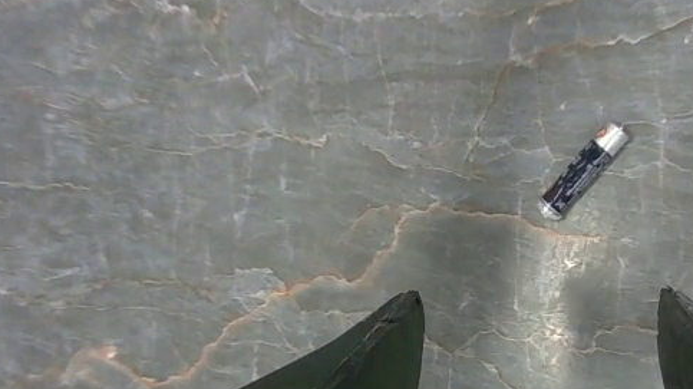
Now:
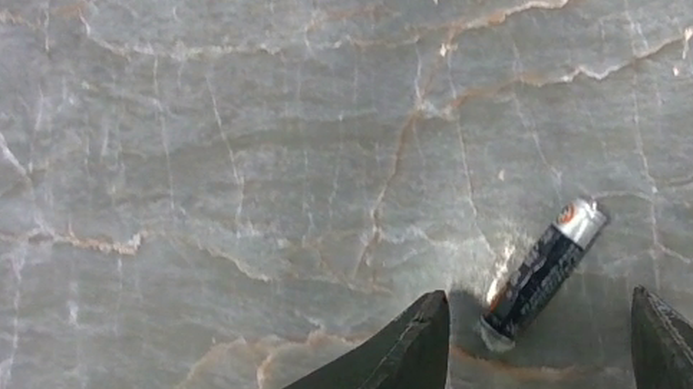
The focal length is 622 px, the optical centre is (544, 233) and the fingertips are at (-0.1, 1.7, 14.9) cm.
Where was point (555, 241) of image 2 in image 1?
[593, 149]
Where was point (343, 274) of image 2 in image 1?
[454, 167]
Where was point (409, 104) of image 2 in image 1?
[505, 56]
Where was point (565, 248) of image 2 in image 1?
[599, 154]
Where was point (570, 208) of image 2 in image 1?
[604, 129]
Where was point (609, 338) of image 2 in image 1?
[624, 218]
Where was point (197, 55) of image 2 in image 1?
[369, 18]
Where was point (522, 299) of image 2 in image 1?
[569, 185]
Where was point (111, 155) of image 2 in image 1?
[311, 82]
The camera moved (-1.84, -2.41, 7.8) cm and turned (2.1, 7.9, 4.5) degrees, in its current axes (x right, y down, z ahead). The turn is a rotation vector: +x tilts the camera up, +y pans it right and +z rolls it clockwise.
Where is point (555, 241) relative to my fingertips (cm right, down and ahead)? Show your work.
Match in image 1: (593, 149)
Lens distortion: small
With the camera's turn undone = (593, 149) rotated by (-2.1, -7.9, -4.5) degrees = (501, 172)
Disparity in y = 172 - 241 = -69 px
Pixels from centre = 172 - 233 = -61 px
Depth = (focal length · move down - pixels from centre · move ahead) / disparity = (622 · (-2.41) - (-61) · 7.8) / (-69) = (-1499.02 - (-475.8)) / (-69) = -1023.22 / (-69) = 14.8 cm
Right of the camera = (x - centre x) · depth / focal length = (555 - 544) · 14.8 / 622 = 0.3 cm
Down from the camera = (y - centre y) · depth / focal length = (241 - 233) · 14.8 / 622 = 0.2 cm
From the fingertips = (right, down, depth) - fingertips = (0.3, 0.2, 14.8) - (-0.1, 1.7, 14.9) = (0.4, -1.5, -0.1) cm
Would the fingertips close on that exact spot? maybe
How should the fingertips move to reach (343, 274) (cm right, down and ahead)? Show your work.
Match in image 1: (454, 167)
Lens distortion: small
With the camera's turn undone = (454, 167) rotated by (-2.1, -7.9, -4.5) degrees = (360, 199)
Disparity in y = 199 - 274 = -75 px
Pixels from centre = 199 - 233 = -34 px
Depth = (focal length · move down - pixels from centre · move ahead) / disparity = (622 · (-2.41) - (-34) · 7.8) / (-75) = (-1499.02 - (-265.2)) / (-75) = -1233.82 / (-75) = 16.5 cm
Right of the camera = (x - centre x) · depth / focal length = (343 - 544) · 16.5 / 622 = -5.3 cm
Down from the camera = (y - centre y) · depth / focal length = (274 - 233) · 16.5 / 622 = 1.1 cm
From the fingertips = (right, down, depth) - fingertips = (-5.3, 1.1, 16.5) - (-0.1, 1.7, 14.9) = (-5.2, -0.6, 1.6) cm
Would the fingertips close on that exact spot? no
